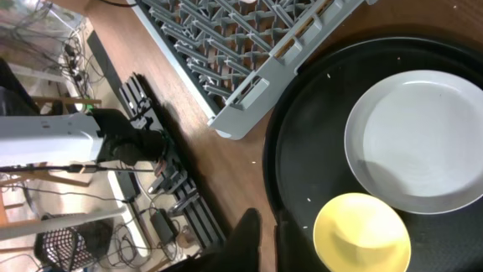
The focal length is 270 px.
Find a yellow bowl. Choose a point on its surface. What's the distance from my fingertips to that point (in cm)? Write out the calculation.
Where the fingertips would meet: pixel (265, 223), depth ≈ 9.5 cm
Yellow bowl: pixel (360, 232), depth ≈ 38.5 cm
Ahead = object depth - fingertip depth = 38.5 - 9.5 = 29.0 cm
Right of the fingertips ≈ 13.5 cm
Down from the fingertips ≈ 12.1 cm
Total distance = √(ahead² + right² + down²) = √(29.0² + 13.5² + 12.1²) = 34.2 cm
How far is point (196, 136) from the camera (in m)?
0.551
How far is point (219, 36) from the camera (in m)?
0.533
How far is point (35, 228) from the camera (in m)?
1.469
